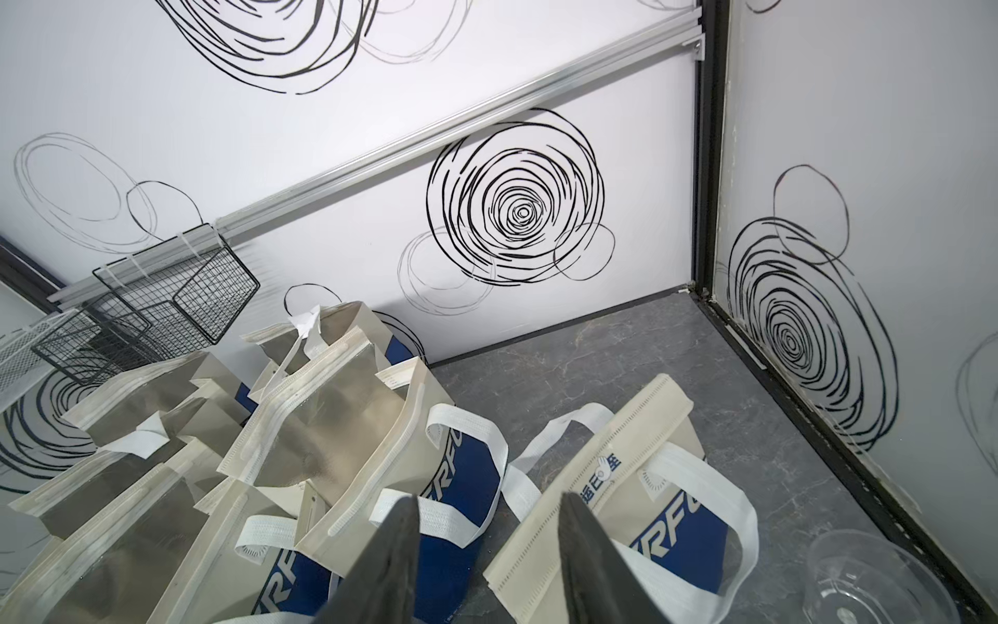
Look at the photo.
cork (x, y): Not found
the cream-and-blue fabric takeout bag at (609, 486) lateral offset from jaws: Right 8.7 cm
